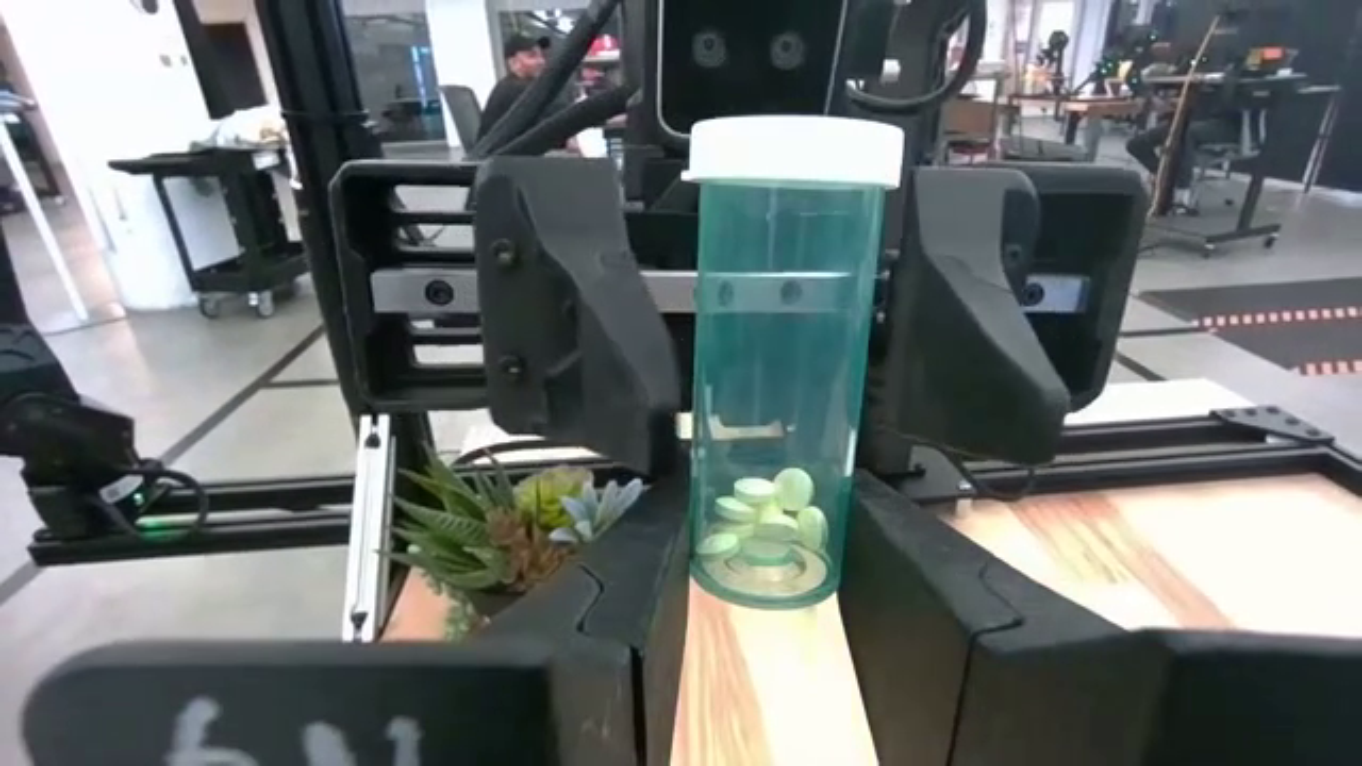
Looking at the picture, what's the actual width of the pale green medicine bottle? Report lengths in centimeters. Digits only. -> 2.2
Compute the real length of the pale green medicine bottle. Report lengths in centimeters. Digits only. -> 6.4
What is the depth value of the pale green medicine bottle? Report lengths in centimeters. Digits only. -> 8.1
